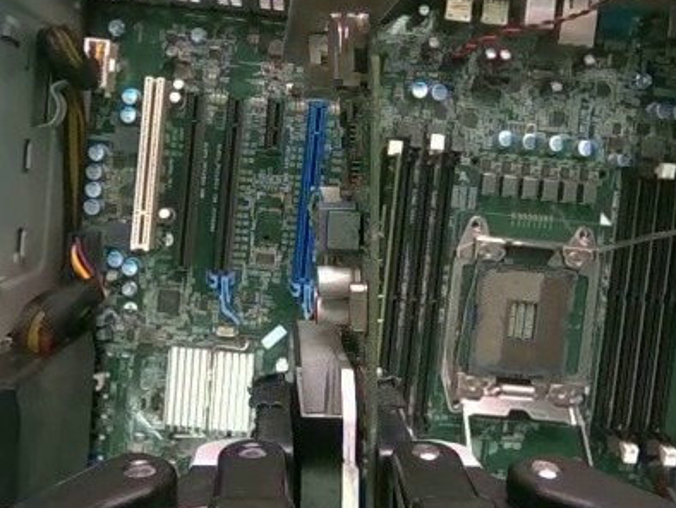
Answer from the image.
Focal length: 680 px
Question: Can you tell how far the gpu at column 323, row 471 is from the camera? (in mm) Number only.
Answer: 126

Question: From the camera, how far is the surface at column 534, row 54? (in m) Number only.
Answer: 0.344

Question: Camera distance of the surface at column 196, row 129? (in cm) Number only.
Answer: 33.3

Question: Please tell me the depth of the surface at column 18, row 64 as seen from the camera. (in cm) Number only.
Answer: 25.5

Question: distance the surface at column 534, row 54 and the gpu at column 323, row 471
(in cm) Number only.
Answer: 27.9

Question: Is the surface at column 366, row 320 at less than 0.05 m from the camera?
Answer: No

